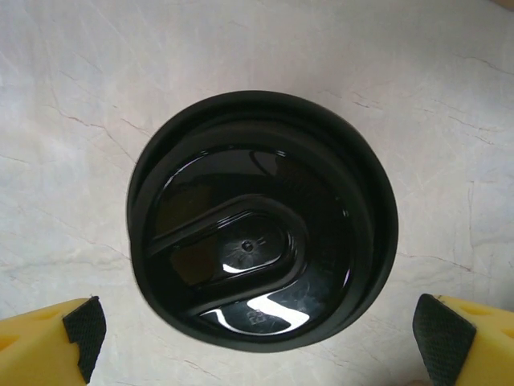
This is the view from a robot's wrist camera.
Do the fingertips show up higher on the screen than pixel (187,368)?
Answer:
yes
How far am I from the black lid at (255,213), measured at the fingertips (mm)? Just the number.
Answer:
30
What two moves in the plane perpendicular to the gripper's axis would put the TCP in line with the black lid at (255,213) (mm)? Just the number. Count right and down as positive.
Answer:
-1, -23
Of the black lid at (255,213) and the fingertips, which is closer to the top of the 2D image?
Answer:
the black lid at (255,213)
